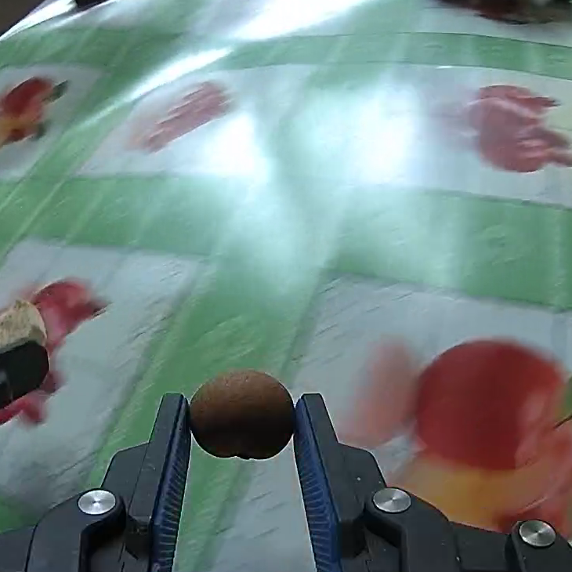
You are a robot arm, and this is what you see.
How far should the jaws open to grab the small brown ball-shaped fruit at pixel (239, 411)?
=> About 2.5 cm.
